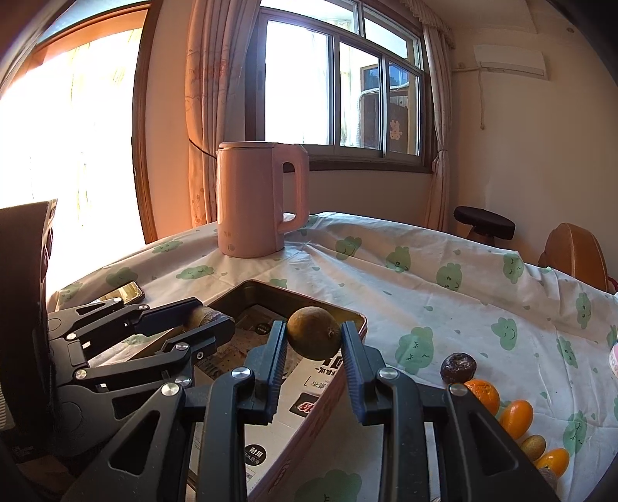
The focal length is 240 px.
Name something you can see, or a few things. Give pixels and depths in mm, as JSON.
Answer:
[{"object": "brown round fruit", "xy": [314, 337], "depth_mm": 107}]

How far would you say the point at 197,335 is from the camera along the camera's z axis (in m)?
0.128

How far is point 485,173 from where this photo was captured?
5.825ft

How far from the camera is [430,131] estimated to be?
181.4 cm

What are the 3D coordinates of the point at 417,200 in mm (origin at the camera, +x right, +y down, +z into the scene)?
(985, -610, 2001)

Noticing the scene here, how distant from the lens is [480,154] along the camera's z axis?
5.706 feet

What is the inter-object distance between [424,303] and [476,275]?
0.117 metres

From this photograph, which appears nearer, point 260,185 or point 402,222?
point 260,185

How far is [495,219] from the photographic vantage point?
5.051 feet

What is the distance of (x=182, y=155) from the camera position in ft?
2.788

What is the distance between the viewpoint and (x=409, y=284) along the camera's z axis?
344 millimetres

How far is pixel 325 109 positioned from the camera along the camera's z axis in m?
1.285

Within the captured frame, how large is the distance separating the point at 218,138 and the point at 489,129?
7.896ft

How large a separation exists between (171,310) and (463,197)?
8.743 ft

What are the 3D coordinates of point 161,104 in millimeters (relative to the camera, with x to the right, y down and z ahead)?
(-654, -702, 692)

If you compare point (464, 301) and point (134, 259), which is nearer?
point (464, 301)

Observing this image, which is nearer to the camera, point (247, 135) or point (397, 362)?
point (397, 362)

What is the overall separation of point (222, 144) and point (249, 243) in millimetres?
194
